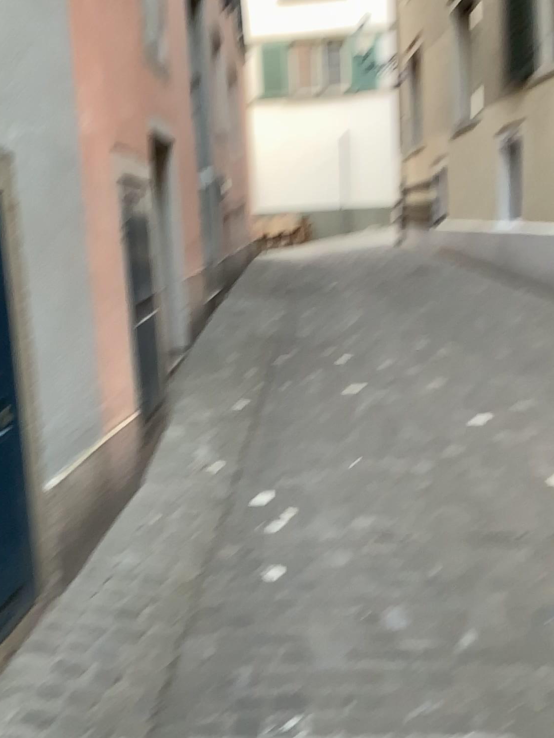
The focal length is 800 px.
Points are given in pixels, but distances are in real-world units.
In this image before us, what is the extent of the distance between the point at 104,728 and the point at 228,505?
141 cm

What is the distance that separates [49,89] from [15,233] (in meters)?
0.62

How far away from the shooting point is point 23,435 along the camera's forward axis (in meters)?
2.42

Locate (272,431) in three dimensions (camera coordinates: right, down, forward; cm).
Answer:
(-2, 34, 439)

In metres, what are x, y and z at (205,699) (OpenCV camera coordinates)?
(-0.20, 0.91, 2.22)

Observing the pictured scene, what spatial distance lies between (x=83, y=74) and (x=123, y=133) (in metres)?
0.74

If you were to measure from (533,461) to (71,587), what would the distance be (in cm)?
215

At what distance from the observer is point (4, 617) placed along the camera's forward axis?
2.28 metres

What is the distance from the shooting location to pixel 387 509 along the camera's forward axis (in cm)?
332

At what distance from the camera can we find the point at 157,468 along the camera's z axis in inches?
150

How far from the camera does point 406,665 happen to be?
7.55 feet

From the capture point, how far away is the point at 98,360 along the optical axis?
10.2ft

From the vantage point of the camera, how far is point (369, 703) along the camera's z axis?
7.08 ft

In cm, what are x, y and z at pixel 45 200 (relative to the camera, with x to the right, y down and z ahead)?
(-77, -56, 265)

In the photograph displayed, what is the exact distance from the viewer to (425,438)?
4.10 m

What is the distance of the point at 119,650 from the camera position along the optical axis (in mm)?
2419

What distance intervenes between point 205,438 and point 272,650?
194 centimetres

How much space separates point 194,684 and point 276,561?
2.41ft
